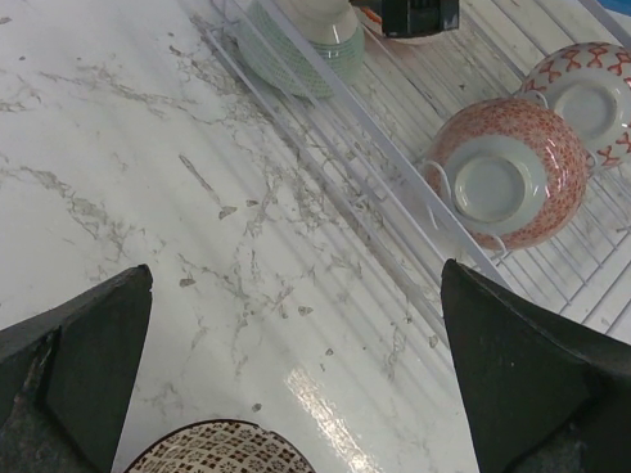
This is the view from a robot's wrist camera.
The gap between the jaw tips and the brown patterned bowl near (217, 469) is about 7 inches.
The TCP must translate sideways to align with the orange-and-white patterned bowl near (599, 86), by 10 inches to the right.
The axial distance from the jaws to the orange-and-white patterned bowl near (599, 86) is 10 inches.
